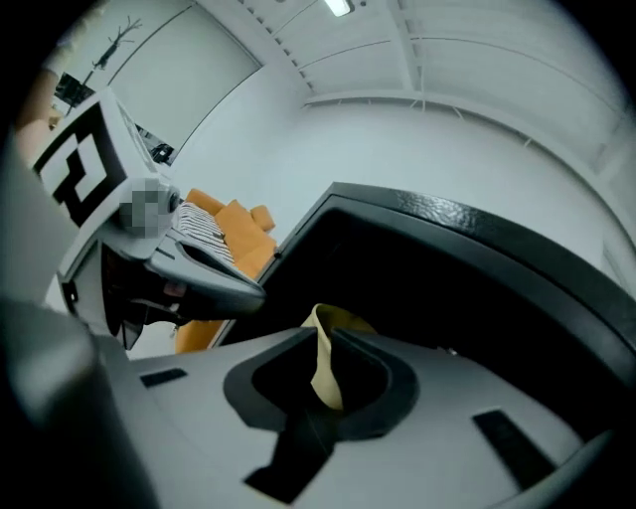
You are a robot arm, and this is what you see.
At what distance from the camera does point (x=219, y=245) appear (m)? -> Around 1.149 m.
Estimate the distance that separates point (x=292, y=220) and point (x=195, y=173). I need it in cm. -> roughly 162.0 cm
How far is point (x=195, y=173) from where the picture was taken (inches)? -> The camera is 58.1 in from point (x=195, y=173).
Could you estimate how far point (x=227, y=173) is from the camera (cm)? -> Approximately 165.6 cm.
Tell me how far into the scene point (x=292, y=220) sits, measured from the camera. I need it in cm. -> Close to 127.9 cm.
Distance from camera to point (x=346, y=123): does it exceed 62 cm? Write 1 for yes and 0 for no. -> 1
